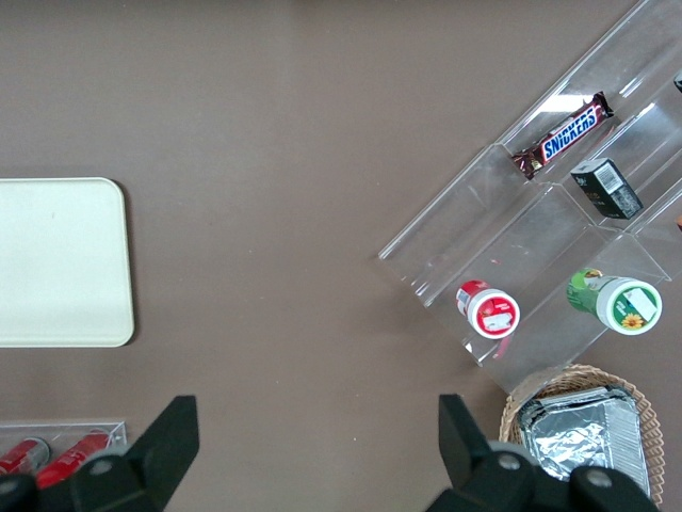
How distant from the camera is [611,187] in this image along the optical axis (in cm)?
46.6

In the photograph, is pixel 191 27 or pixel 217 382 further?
pixel 217 382

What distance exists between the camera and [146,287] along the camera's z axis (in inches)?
24.64

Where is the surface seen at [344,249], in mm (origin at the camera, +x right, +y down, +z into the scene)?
(-4, -5, 609)

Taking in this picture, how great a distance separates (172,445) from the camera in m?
0.119

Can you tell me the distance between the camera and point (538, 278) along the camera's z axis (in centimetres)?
60.3

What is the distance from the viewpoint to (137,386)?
0.651 metres

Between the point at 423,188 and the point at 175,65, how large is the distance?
38.1 centimetres

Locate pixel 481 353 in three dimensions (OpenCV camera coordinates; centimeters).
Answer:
(17.3, 13.0, 54.8)

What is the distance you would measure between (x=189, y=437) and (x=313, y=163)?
498 mm

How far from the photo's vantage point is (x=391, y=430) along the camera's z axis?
645mm

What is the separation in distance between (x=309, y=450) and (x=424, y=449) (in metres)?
0.177

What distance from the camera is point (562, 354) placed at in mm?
579

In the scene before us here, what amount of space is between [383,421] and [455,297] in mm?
228

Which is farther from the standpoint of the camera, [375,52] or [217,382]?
[217,382]

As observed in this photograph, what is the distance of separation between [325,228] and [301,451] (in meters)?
0.347

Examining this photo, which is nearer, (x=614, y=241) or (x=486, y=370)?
(x=614, y=241)

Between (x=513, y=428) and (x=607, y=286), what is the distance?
26.7 centimetres

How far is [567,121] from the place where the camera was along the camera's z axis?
1.719 ft

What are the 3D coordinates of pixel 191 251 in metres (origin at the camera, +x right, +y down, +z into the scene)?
(-0.228, -0.002, 0.616)

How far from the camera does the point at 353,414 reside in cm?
64.3
